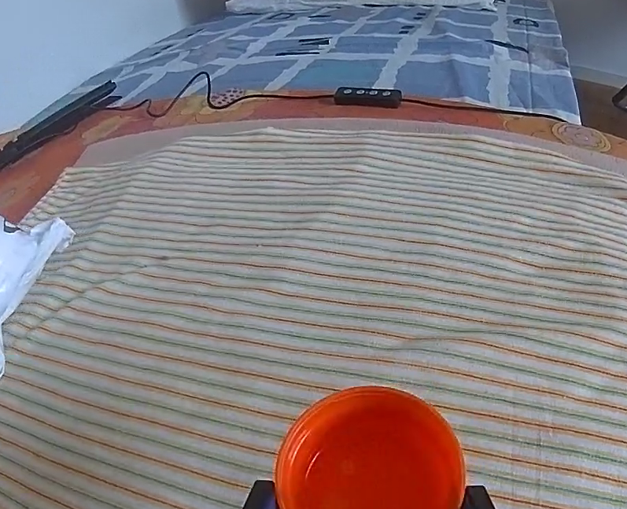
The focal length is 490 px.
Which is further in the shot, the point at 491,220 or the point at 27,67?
the point at 27,67

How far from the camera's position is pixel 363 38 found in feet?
2.714

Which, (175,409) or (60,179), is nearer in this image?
(175,409)

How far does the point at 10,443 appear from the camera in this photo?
21.5 centimetres

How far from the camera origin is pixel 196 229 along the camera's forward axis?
326 mm

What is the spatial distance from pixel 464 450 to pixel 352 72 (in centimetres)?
59.2

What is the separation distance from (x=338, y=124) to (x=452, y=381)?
270 mm

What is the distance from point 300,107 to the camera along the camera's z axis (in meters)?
0.511

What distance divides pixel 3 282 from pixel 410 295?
0.629 ft

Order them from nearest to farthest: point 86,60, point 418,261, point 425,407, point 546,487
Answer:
point 425,407 < point 546,487 < point 418,261 < point 86,60

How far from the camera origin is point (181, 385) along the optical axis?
0.227 m

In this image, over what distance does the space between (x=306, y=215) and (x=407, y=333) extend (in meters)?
0.116

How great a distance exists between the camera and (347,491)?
109 mm

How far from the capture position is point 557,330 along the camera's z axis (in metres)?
0.218

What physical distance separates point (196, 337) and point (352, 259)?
9.8 cm

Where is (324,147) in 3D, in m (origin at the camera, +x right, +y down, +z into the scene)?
(0.007, -0.085, 0.378)

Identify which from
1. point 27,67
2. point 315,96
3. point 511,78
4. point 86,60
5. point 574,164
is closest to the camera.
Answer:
point 574,164

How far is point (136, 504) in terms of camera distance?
0.593 feet

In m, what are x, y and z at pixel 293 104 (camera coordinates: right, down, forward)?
(-0.025, -0.168, 0.519)

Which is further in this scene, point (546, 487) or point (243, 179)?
point (243, 179)

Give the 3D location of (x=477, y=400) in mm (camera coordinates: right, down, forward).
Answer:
(72, 63, 198)

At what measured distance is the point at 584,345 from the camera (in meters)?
0.211

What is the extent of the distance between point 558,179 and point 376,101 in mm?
226
